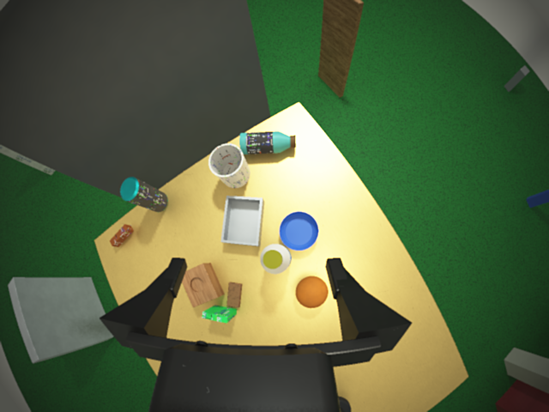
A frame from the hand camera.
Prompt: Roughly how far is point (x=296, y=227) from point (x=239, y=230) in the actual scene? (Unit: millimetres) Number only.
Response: 125

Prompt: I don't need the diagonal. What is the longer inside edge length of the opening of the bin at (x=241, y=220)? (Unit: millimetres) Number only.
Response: 91

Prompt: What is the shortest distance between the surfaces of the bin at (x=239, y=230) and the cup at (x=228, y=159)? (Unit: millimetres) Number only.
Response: 26

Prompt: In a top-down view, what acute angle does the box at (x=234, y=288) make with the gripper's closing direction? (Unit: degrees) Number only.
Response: 83

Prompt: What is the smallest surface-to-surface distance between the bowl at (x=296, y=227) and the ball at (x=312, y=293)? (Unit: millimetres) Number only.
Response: 55

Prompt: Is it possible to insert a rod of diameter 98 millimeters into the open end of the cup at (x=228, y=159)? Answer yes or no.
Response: No

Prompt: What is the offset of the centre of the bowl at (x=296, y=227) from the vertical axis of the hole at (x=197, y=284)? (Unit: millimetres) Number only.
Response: 242

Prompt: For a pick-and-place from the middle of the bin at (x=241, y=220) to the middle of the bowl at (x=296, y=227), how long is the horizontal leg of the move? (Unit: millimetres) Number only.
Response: 122

